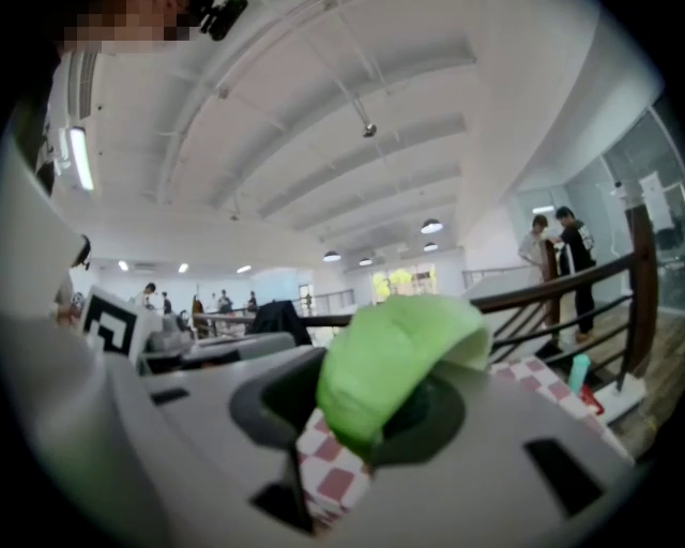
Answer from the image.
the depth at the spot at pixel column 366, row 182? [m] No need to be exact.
It's 3.83 m away.
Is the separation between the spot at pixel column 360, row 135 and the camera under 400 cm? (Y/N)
Y
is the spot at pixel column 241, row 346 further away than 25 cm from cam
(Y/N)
N
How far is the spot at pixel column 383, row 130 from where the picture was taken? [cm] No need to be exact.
Maybe 233 cm.
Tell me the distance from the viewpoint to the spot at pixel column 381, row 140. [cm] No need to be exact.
About 260 cm from the camera.
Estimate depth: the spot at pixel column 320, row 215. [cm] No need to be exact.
505 cm, roughly.
